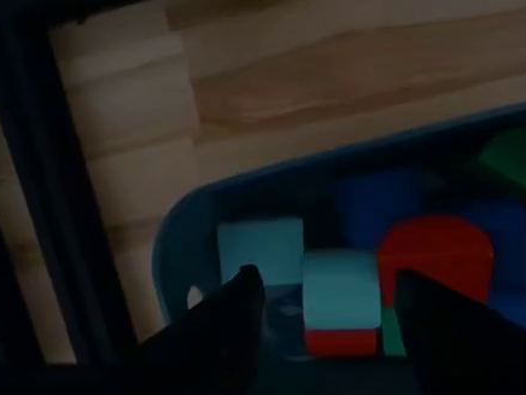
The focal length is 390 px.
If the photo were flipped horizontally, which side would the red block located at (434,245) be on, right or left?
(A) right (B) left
B
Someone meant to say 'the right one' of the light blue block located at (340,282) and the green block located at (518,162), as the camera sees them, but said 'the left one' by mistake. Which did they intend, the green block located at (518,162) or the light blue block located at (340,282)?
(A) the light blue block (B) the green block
B
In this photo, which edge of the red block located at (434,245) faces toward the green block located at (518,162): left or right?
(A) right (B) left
A
